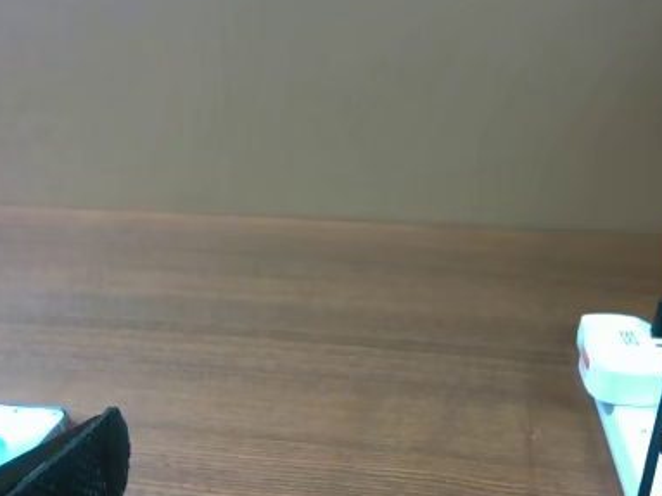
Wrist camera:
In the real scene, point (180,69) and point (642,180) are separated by 51 centimetres, point to point.
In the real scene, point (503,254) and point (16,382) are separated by 42 centimetres, point to point.
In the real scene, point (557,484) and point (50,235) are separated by 55 centimetres, point to point.
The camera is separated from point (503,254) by 55 centimetres.
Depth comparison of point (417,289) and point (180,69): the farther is point (180,69).
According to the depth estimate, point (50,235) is 63 centimetres from the camera.
